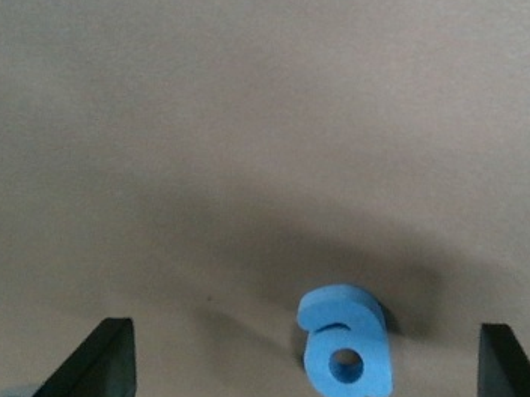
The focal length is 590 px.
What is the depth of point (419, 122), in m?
0.150
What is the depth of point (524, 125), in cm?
14.9
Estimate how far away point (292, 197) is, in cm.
15.8
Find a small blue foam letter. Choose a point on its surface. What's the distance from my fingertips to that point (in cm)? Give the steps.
Where the fingertips would meet: at (308, 351), depth ≈ 16.4 cm
Small blue foam letter: at (348, 351), depth ≈ 16.6 cm
Forward = object depth − fingertip depth = 16.6 − 16.4 = 0.2 cm
Right of the fingertips ≈ 1.1 cm
Down from the fingertips ≈ 0.0 cm
Distance = √(forward² + right² + down²) = √(0.2² + 1.1² + 0.0²) = 1.1 cm
